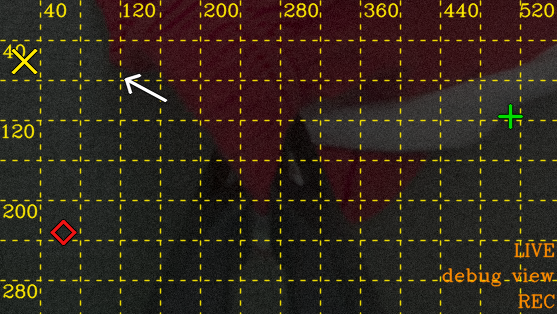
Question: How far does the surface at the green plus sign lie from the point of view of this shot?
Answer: 185 mm

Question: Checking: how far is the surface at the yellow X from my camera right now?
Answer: 123 mm

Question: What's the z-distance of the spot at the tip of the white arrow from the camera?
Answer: 131 mm

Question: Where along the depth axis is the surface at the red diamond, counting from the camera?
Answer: 111 mm

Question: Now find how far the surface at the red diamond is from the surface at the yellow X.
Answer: 46 mm

